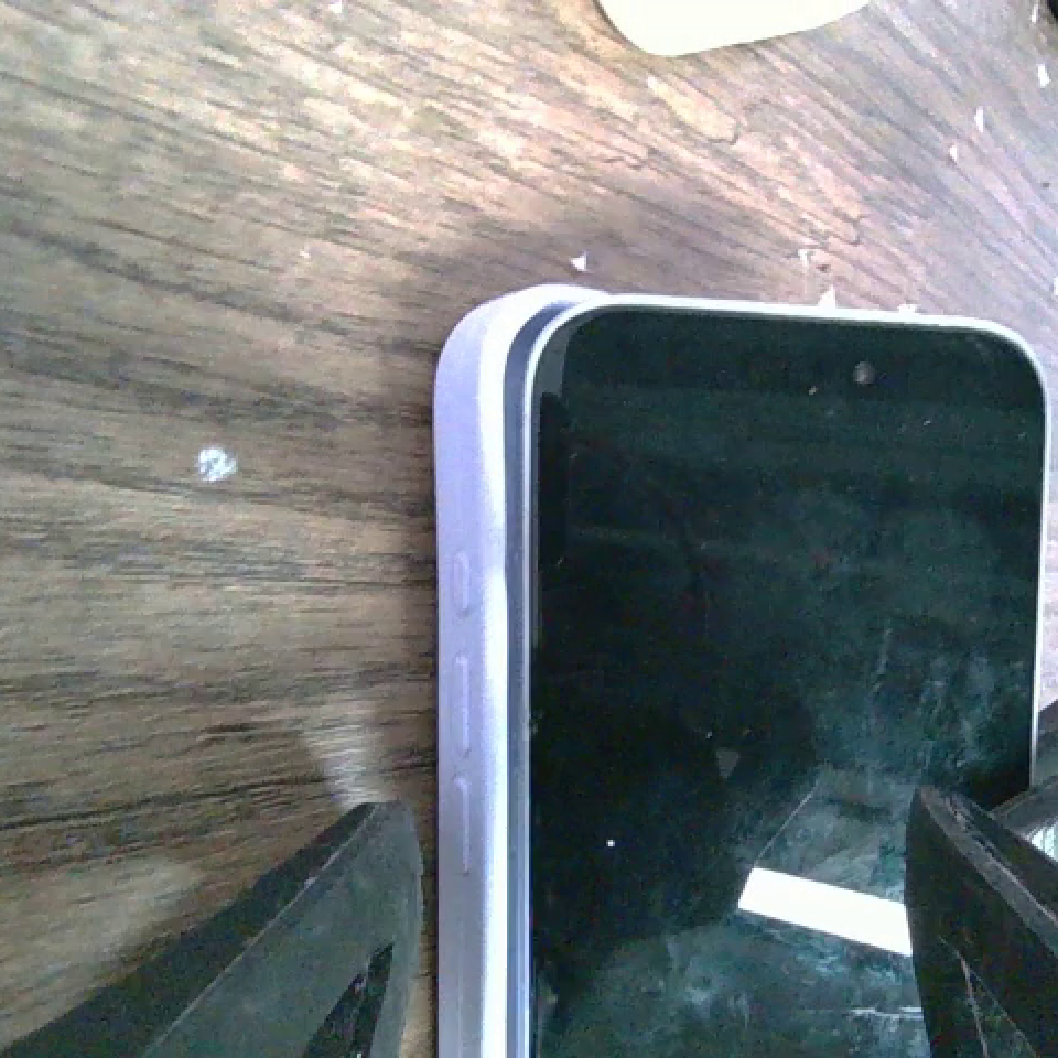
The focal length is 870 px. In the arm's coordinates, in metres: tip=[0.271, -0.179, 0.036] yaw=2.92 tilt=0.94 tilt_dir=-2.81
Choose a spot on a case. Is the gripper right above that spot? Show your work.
Case: pixel (474, 664)
Where the gripper would land: (609, 835)
Offset right in the image ≈ -0.012 m
Offset up in the image ≈ 0.021 m
Image right, in the arm's axes = (cos(yaw), sin(yaw)) = (cos(2.92), sin(2.92)) = (-0.976, 0.220)
Image up, in the arm's axes = (-sin(yaw), cos(yaw)) = (-0.220, -0.976)
Move = offset right × image right + offset up × image up = -0.012 × (-0.976, 0.220) + 0.021 × (-0.220, -0.976) = (0.007, -0.023) m
Target = tip + move = (0.271, -0.179) + (0.007, -0.023) = (0.278, -0.202) m
Distance to move = √(0.007² + (-0.023)²) = 0.024 m
Lined up (within 0.02 m)? 0.024 ≥ 0.02, so no
